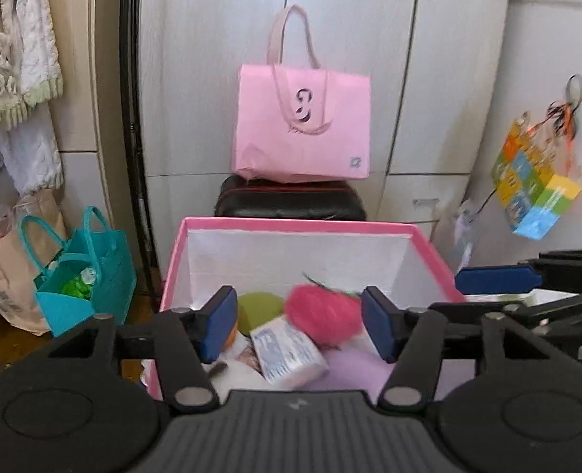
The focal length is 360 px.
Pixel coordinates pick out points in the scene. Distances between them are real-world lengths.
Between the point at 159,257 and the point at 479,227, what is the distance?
1.053 meters

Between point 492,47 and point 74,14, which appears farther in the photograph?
point 492,47

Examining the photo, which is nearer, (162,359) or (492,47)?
(162,359)

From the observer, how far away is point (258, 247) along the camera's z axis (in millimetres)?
297

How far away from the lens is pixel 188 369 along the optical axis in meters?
0.072

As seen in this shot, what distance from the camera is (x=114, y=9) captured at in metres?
0.787

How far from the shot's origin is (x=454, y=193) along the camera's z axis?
115.1 centimetres

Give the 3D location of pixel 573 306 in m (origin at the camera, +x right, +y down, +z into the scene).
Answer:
(0.116, 0.032, 0.110)

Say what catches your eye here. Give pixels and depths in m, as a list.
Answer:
- white tissue pack [289,353]: 0.241 m
- pink storage box [292,226]: 0.291 m
- pink plush strawberry [324,310]: 0.255 m
- pink tote bag [304,126]: 0.780 m
- green plush [261,306]: 0.301 m
- colourful cube bag [535,184]: 0.698 m

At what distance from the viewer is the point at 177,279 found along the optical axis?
0.244 meters

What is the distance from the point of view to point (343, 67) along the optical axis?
2.721ft

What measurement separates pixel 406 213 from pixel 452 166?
224mm

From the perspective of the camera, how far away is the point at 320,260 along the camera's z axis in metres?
0.311

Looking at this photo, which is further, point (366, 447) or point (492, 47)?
point (492, 47)

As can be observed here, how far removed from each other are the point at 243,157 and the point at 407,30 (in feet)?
1.831

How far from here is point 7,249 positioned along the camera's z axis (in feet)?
2.224

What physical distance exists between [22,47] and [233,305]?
888 millimetres

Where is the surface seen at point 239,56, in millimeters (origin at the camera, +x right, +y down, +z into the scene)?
(-126, -427, 768)
